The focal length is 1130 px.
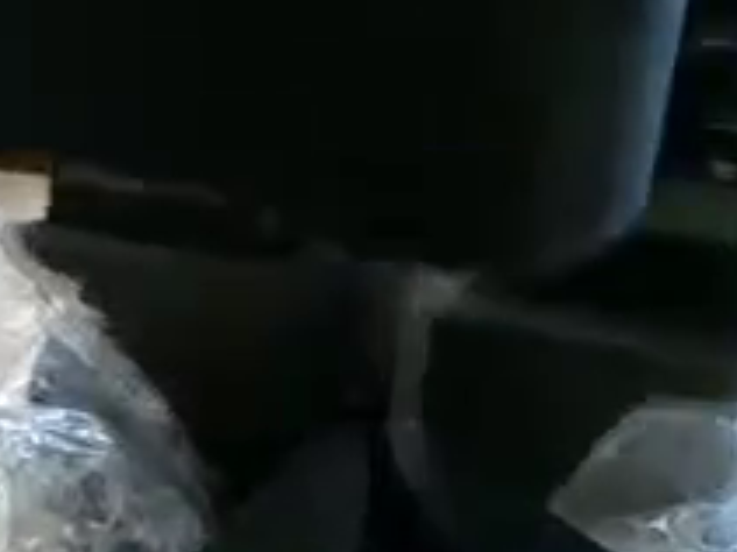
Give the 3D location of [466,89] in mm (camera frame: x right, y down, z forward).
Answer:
(5, -11, 66)

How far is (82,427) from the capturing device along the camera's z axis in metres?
0.126

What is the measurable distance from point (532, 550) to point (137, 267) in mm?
66

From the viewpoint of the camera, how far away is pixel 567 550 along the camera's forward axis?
77mm

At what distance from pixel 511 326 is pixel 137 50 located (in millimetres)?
66

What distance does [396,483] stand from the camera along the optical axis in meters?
0.090

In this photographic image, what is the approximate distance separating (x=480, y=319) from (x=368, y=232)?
5.5 centimetres

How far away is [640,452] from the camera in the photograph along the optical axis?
5.20 inches

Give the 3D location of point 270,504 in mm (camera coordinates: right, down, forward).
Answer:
(-7, 17, 83)

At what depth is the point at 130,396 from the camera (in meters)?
0.128

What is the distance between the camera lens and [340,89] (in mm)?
67

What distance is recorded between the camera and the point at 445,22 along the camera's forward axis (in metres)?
0.064

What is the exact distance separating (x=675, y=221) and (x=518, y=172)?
0.208 feet

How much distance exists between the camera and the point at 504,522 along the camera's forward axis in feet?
0.267

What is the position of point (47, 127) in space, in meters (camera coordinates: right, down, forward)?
(-0.020, -0.009, 0.070)

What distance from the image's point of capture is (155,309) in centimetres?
12.8
